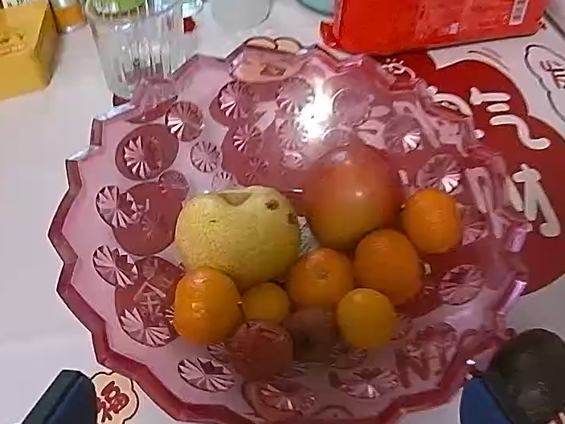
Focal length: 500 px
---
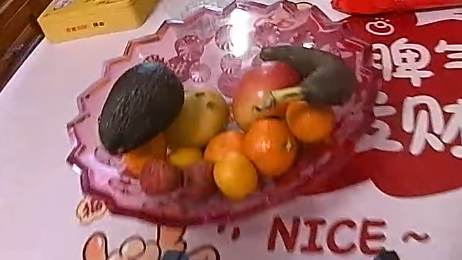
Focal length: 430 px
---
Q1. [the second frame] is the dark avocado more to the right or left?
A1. Left.

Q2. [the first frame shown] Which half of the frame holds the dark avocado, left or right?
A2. Right.

